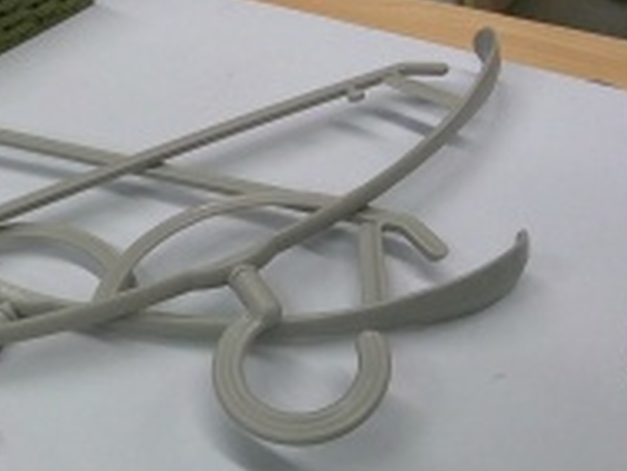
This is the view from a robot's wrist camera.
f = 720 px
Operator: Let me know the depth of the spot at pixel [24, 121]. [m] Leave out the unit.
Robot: 0.433
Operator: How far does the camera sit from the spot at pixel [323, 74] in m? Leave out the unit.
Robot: 0.454
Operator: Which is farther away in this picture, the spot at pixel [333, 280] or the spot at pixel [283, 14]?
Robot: spot at pixel [283, 14]
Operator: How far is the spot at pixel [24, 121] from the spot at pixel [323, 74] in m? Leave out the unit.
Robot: 0.191
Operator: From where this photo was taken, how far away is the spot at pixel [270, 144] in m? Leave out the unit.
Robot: 0.404
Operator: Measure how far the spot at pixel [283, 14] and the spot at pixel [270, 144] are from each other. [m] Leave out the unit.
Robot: 0.161
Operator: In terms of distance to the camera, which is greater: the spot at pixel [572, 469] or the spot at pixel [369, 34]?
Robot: spot at pixel [369, 34]
